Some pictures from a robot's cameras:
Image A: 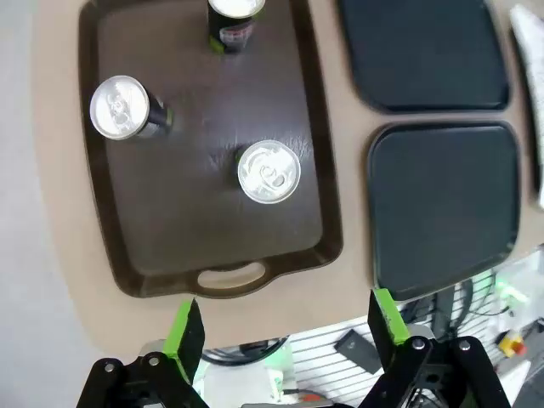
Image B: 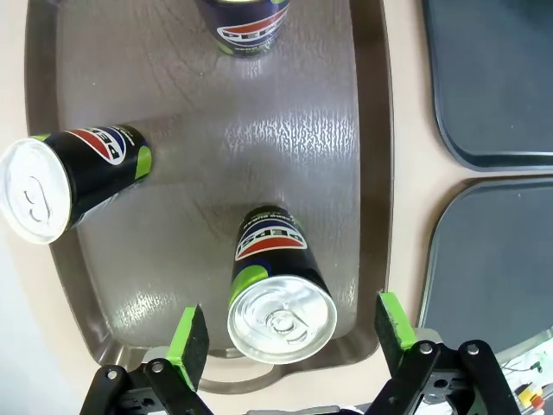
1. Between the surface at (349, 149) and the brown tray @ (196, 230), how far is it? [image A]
~21.8 centimeters
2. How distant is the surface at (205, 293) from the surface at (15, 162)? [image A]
~31.5 centimeters
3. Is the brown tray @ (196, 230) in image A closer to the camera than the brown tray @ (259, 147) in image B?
no
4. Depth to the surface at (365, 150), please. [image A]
~38.8 centimeters
